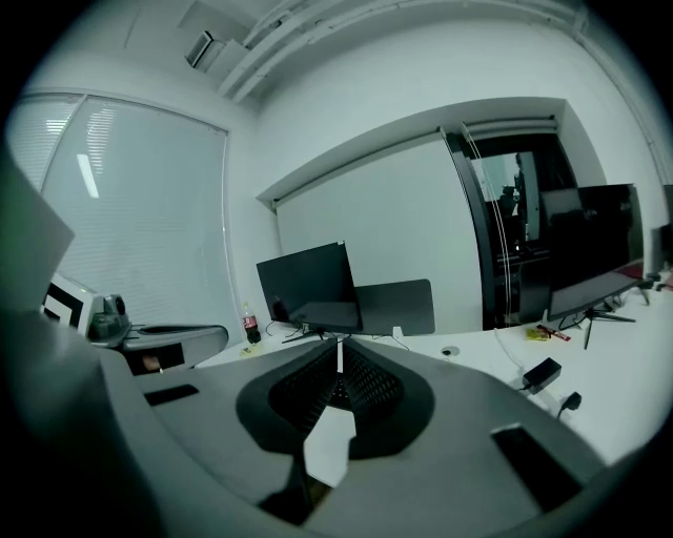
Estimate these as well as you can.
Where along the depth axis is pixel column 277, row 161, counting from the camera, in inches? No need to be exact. Somewhere near 40in.
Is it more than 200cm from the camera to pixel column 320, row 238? No
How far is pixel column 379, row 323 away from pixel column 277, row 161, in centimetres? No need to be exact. 127cm or so.
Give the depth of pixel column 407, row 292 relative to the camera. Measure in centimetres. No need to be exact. Somewhere near 61cm.
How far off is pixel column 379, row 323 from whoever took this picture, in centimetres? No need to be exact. Around 69cm.
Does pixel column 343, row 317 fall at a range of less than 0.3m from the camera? No
